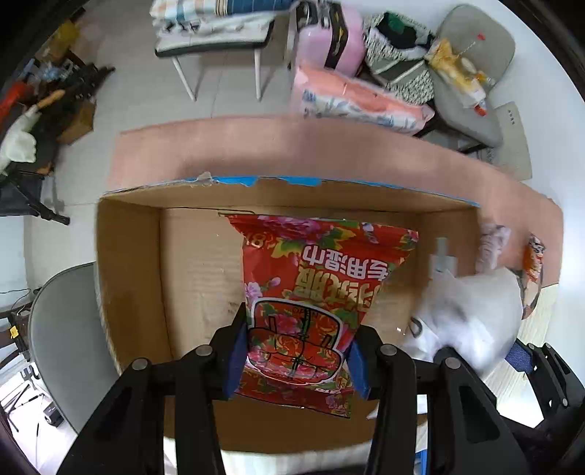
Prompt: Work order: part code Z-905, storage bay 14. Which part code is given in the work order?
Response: Z-905

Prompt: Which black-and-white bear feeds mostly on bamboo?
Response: The giant panda

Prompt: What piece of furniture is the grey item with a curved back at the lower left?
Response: A chair

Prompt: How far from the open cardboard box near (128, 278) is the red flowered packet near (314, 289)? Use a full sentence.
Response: From the red flowered packet near (314, 289) to the open cardboard box near (128, 278) it is 187 millimeters.

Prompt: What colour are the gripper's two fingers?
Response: Black

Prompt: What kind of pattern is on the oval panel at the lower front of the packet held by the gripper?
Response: A checked pattern

